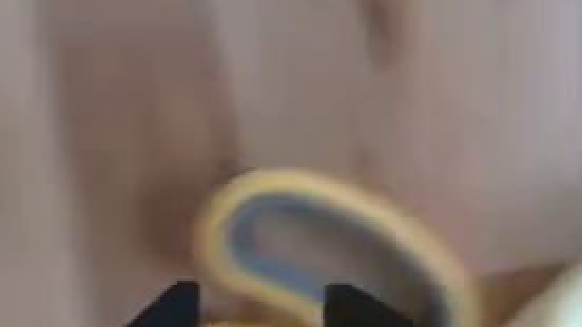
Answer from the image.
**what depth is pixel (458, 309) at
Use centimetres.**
I'd say 17.5 cm.

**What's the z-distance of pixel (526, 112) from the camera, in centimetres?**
Estimated at 17.2 cm.

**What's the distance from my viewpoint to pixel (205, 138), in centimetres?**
The camera is 16.1 cm from pixel (205, 138).

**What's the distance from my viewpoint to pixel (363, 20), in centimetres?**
The depth is 16.4 cm.

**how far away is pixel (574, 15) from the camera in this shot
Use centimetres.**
It's about 17.2 cm away.

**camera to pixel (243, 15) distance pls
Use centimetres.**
The depth is 15.9 cm.

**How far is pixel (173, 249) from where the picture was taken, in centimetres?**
Roughly 16.3 cm.

